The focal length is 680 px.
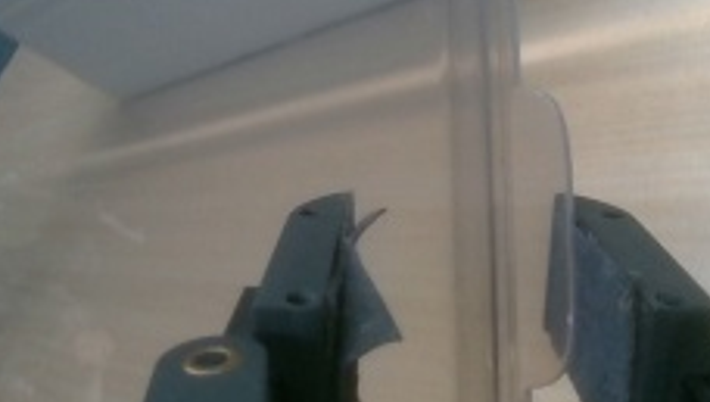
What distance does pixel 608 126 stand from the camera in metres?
0.16

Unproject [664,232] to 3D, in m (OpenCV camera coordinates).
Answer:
(0.067, 0.007, 0.142)

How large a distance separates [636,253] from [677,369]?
0.055 ft

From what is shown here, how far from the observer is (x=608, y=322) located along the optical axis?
0.08 metres

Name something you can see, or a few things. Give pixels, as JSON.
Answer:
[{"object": "lid", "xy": [200, 141]}]

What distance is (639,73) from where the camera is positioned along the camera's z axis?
0.541ft

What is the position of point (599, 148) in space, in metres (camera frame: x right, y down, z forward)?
(0.060, -0.013, 0.162)

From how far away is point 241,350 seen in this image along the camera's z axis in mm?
73

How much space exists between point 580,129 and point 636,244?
8.8cm

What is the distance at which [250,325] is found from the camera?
7.8cm

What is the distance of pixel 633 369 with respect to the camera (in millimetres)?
74

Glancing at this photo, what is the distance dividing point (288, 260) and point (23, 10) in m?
0.27

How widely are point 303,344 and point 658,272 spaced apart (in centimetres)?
4.3

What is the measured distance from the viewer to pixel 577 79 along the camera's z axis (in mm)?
177

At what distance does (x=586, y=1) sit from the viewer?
18.8 centimetres
